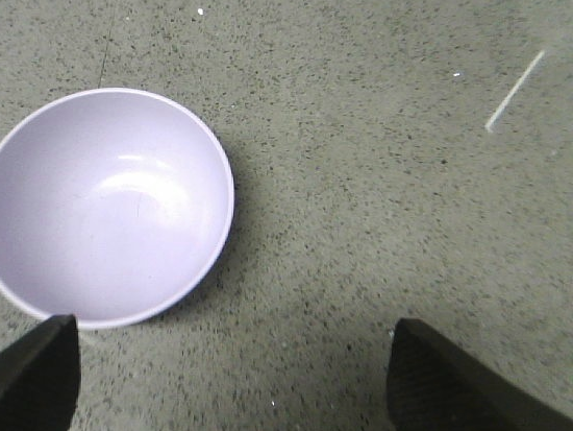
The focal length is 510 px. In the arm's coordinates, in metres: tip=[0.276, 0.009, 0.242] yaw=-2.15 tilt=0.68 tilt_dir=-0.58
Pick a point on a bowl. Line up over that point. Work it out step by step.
Bowl: pixel (106, 197)
Spot straight below the gripper: (228, 374)
Error right in the image: about -0.076 m
Error up in the image: about 0.102 m
Image right, in the arm's axes = (cos(yaw), sin(yaw)) = (cos(-2.15), sin(-2.15)) = (-0.547, -0.837)
Image up, in the arm's axes = (-sin(yaw), cos(yaw)) = (0.837, -0.547)
Move = error right * image right + error up * image up = -0.076 * (-0.547, -0.837) + 0.102 * (0.837, -0.547) = (0.127, 0.008) m
New position = tip + move = (0.276, 0.009) + (0.127, 0.008) = (0.403, 0.017) m
Length of the move = sqrt(0.127^2 + 0.008^2) = 0.127 m
Lined up to begin with (within 0.02 m)? 0.127 >= 0.02, so no
